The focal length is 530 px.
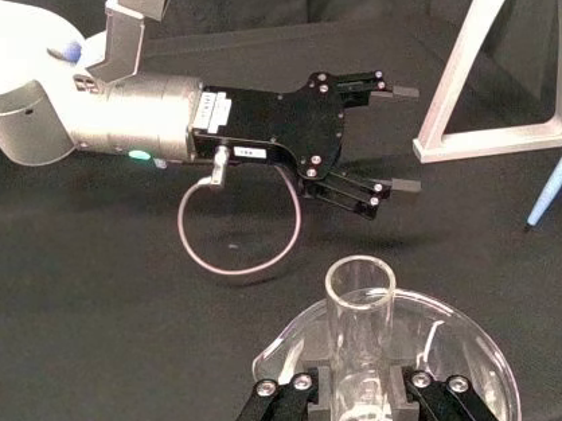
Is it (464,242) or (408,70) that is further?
(408,70)

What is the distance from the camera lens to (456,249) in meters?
0.410

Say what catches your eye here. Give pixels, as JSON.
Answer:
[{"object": "test tube", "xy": [360, 308]}]

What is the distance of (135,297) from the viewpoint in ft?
1.276

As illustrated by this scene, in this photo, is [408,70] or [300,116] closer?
[300,116]

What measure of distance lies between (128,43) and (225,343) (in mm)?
196

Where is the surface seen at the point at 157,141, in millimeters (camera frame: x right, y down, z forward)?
(-78, -44, 340)

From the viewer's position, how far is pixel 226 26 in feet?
2.396

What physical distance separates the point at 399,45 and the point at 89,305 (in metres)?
0.495

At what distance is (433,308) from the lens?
18.8 cm

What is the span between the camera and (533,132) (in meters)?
0.501

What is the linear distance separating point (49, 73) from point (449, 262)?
0.306m

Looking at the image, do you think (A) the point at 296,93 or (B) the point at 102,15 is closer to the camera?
(A) the point at 296,93

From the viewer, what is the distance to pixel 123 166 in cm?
50.3

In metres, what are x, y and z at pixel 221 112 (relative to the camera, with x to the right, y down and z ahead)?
(-0.039, -0.064, 0.345)

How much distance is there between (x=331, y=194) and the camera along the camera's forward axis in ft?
1.109

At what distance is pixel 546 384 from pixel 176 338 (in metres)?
0.236

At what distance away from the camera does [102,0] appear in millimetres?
692
